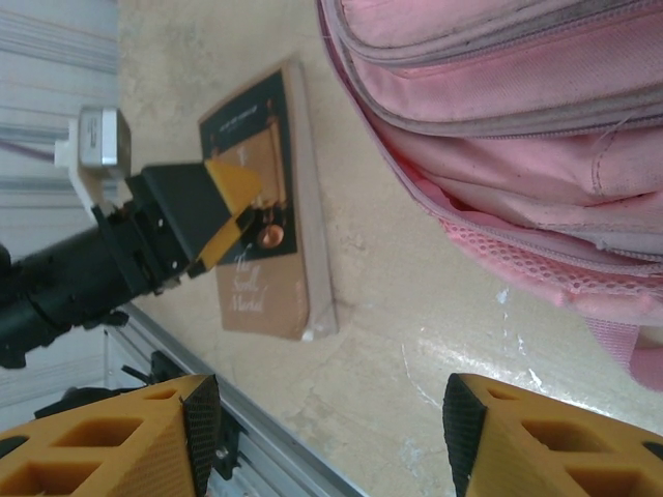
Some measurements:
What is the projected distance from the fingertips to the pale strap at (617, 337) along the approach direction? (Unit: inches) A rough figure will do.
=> 3 in in the pointing direction.
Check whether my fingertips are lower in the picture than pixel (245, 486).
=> No.
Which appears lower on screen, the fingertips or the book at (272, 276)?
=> The fingertips are lower in the photo.
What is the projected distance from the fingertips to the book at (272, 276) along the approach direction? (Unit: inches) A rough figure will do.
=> 8 in in the pointing direction.
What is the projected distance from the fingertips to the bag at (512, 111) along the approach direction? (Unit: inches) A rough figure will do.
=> 4 in in the pointing direction.
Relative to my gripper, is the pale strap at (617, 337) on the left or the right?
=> That's right.
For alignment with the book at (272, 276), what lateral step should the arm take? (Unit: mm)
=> Best guess: 48 mm left.
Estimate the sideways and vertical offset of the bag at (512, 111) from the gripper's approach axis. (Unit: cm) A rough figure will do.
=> The gripper should go 7 cm right and 5 cm up.
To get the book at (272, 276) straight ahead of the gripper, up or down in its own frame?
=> It's down in the gripper's frame.
